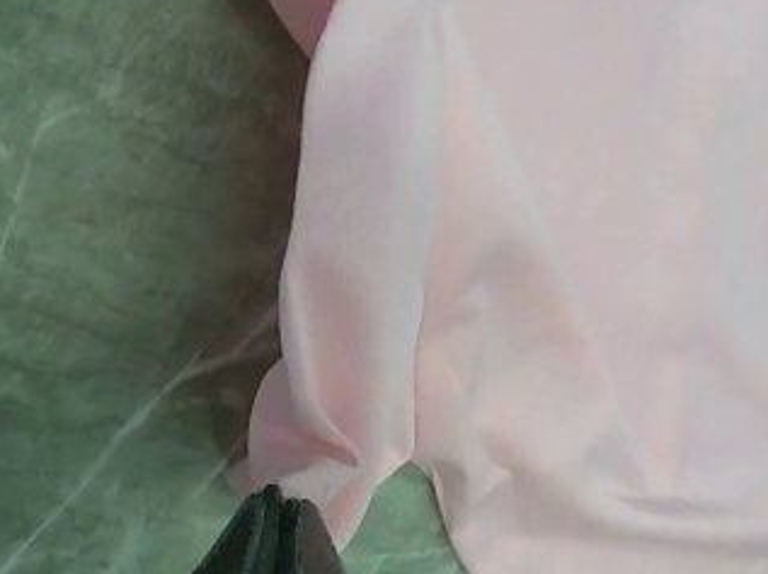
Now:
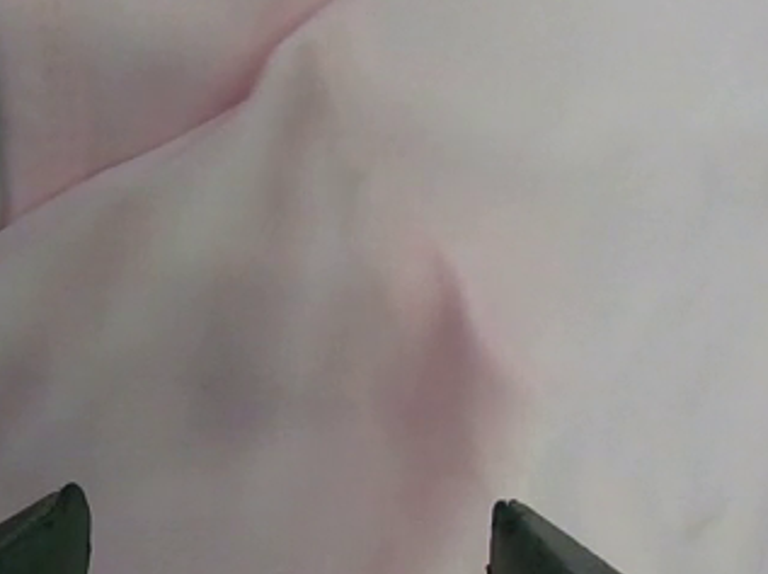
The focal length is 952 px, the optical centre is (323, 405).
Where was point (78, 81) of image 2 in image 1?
out of view
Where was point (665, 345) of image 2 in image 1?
out of view
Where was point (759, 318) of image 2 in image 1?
out of view
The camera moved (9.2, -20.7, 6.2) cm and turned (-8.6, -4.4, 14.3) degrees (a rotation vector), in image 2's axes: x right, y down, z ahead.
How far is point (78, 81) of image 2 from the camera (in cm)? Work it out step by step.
In image 1: out of view, so can't triangulate
Depth by eye ≈ 16.8 cm
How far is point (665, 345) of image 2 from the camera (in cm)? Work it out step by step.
In image 1: out of view, so can't triangulate
Depth by eye ≈ 26.9 cm
